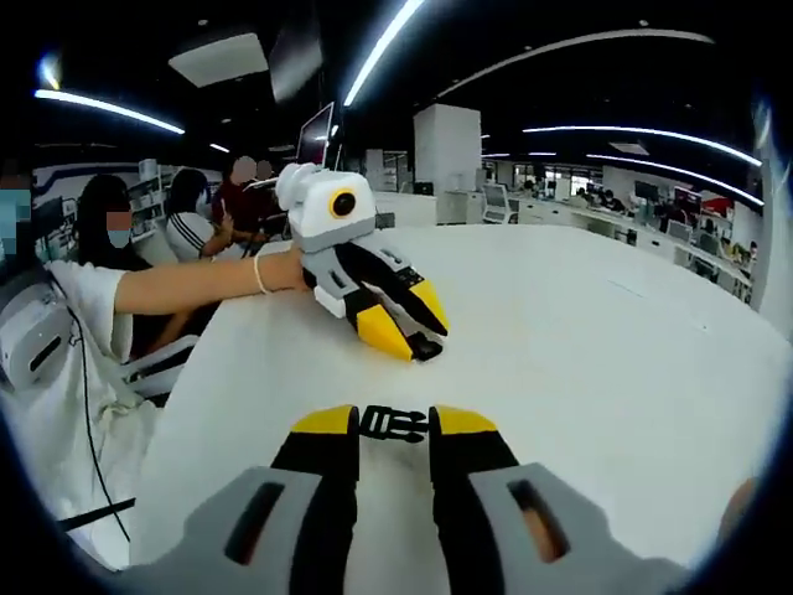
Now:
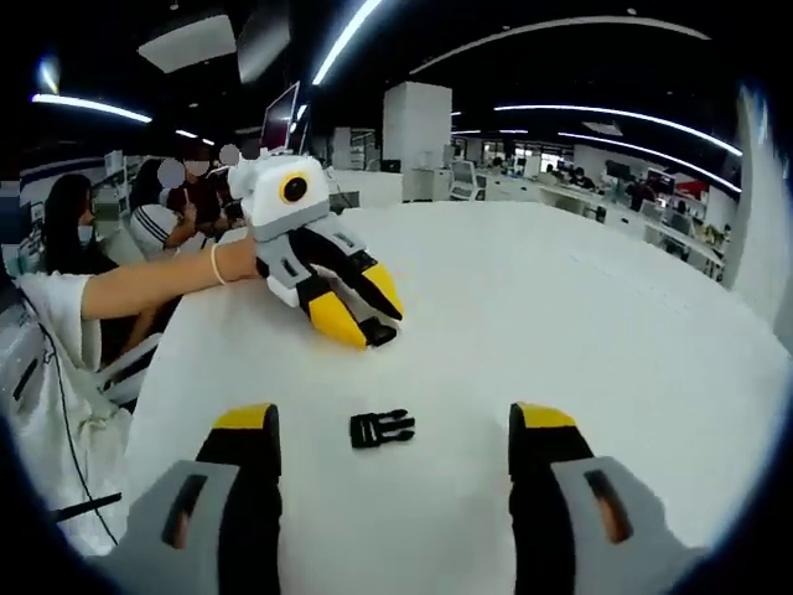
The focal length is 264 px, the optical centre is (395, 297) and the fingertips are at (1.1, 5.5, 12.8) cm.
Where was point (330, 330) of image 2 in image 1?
[377, 342]
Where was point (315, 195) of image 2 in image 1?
[363, 211]
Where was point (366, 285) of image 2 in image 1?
[413, 301]
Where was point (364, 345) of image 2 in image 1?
[410, 359]
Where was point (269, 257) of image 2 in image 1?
[316, 268]
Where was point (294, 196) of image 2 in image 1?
[342, 211]
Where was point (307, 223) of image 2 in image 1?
[354, 238]
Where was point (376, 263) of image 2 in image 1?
[422, 280]
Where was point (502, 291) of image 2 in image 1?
[539, 312]
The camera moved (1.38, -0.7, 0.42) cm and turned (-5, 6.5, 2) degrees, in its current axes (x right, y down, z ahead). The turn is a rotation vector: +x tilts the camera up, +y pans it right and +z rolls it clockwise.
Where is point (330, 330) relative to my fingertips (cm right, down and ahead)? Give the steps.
In image 1: (377, 342)
Lens distortion: too large to triangulate
Depth by eye ≈ 19.3 cm
Right of the camera ≈ -4.9 cm
Down from the camera ≈ 2.5 cm
Offset = (right, down, depth) − fingertips = (-4.9, 2.5, 19.3) − (1.1, 5.5, 12.8) = (-6.0, -3.0, 6.5) cm
Between the fingers? no
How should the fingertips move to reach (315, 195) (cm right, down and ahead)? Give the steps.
In image 1: (363, 211)
Lens distortion: too large to triangulate
Depth by eye ≈ 22.0 cm
Right of the camera ≈ -7.3 cm
Down from the camera ≈ -9.3 cm
Offset = (right, down, depth) − fingertips = (-7.3, -9.3, 22.0) − (1.1, 5.5, 12.8) = (-8.4, -14.8, 9.2) cm
Between the fingers? no
